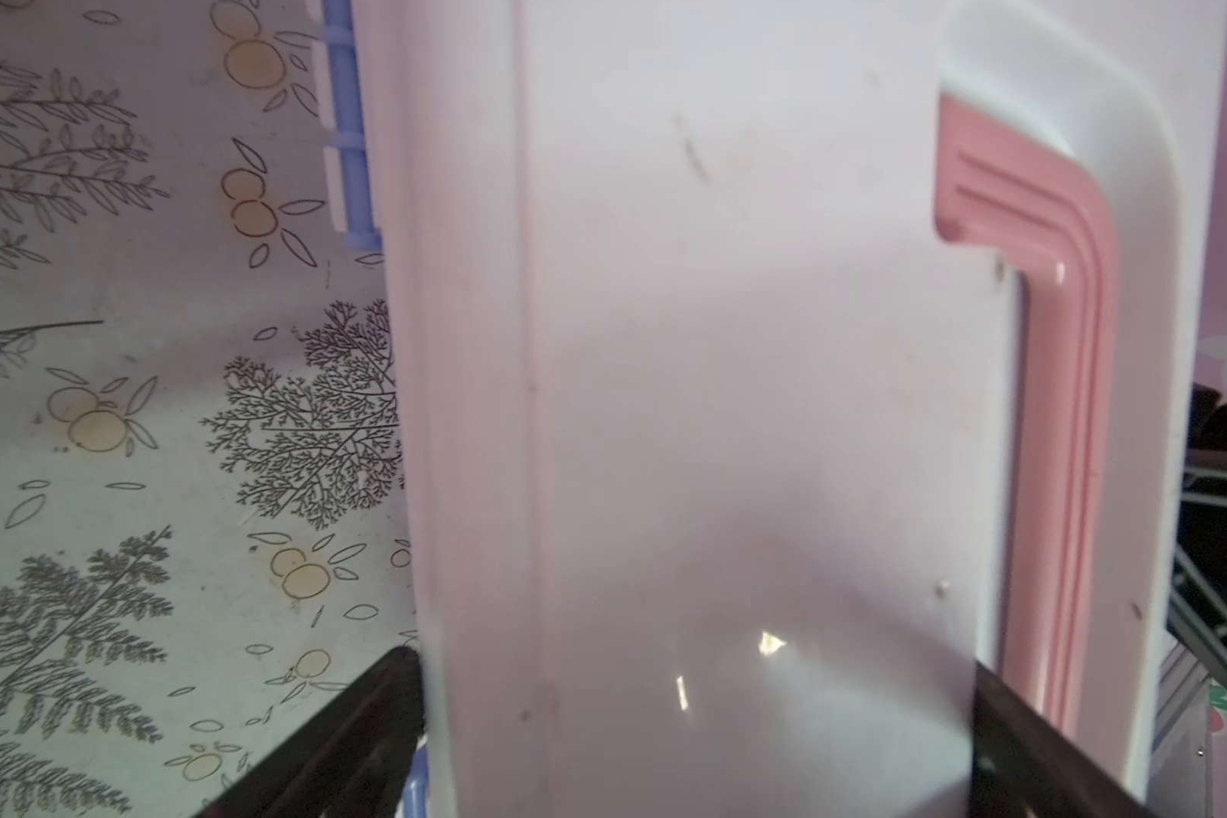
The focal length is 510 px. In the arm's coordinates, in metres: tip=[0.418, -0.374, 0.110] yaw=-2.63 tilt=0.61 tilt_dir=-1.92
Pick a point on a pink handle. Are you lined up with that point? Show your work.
Pink handle: at (1020, 200)
Where the gripper would land if lowered straight down: (544, 511)
Error right in the image ≈ 0.035 m
Error up in the image ≈ 0.075 m
Image right, in the arm's axes = (cos(yaw), sin(yaw)) = (cos(-2.63), sin(-2.63)) = (-0.872, -0.490)
Image up, in the arm's axes = (-sin(yaw), cos(yaw)) = (0.490, -0.872)
Move = error right * image right + error up * image up = 0.035 * (-0.872, -0.490) + 0.075 * (0.490, -0.872) = (0.006, -0.083) m
Goal = tip + move = (0.418, -0.374) + (0.006, -0.083) = (0.424, -0.457) m
Length of the move = sqrt(0.006^2 + (-0.083)^2) = 0.083 m
Lined up (within 0.02 m)? 0.083 >= 0.02, so no
